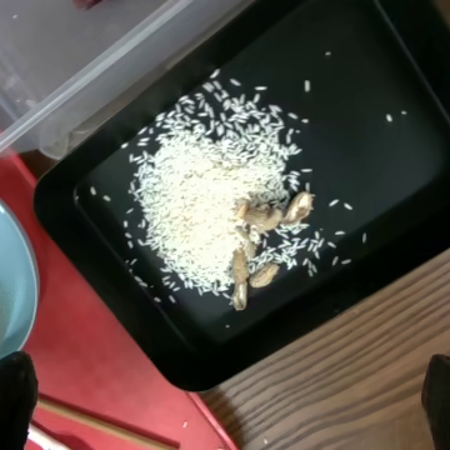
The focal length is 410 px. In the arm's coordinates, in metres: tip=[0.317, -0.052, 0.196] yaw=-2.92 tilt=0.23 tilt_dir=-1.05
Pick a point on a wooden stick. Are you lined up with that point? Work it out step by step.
Wooden stick: pixel (103, 429)
Where the gripper would land: (248, 217)
Error right in the image ≈ -0.124 m
Error up in the image ≈ -0.194 m
Image right, in the arm's axes = (cos(yaw), sin(yaw)) = (cos(-2.92), sin(-2.92)) = (-0.976, -0.220)
Image up, in the arm's axes = (-sin(yaw), cos(yaw)) = (0.220, -0.976)
Move = error right × image right + error up × image up = -0.124 × (-0.976, -0.220) + (-0.194) × (0.220, -0.976) = (0.078, 0.217) m
New position = tip + move = (0.317, -0.052) + (0.078, 0.217) = (0.395, 0.165) m
Distance to move = √(0.078² + 0.217²) = 0.231 m
Lined up (within 0.02 m)? 0.231 ≥ 0.02, so no
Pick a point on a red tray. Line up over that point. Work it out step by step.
Red tray: pixel (100, 376)
Where the gripper would land: (248, 217)
Error right in the image ≈ -0.123 m
Error up in the image ≈ -0.144 m
Image right, in the arm's axes = (cos(yaw), sin(yaw)) = (cos(-2.92), sin(-2.92)) = (-0.976, -0.220)
Image up, in the arm's axes = (-sin(yaw), cos(yaw)) = (0.220, -0.976)
Move = error right × image right + error up × image up = -0.123 × (-0.976, -0.220) + (-0.144) × (0.220, -0.976) = (0.088, 0.168) m
New position = tip + move = (0.317, -0.052) + (0.088, 0.168) = (0.405, 0.116) m
Distance to move = √(0.088² + 0.168²) = 0.190 m
Lined up to begin with (within 0.02 m)? 0.190 ≥ 0.02, so no
